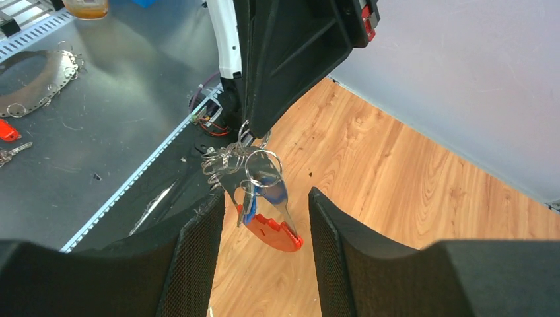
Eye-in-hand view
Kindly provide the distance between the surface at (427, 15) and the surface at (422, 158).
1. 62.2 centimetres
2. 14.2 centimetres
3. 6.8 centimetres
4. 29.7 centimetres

4

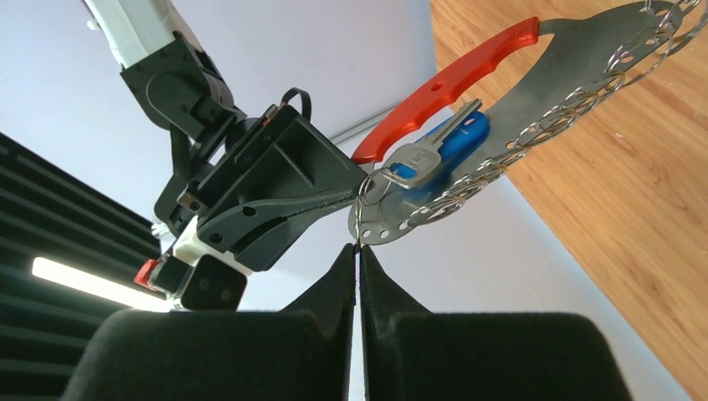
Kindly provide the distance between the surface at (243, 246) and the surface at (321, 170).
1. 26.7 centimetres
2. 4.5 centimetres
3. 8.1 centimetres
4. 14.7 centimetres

3

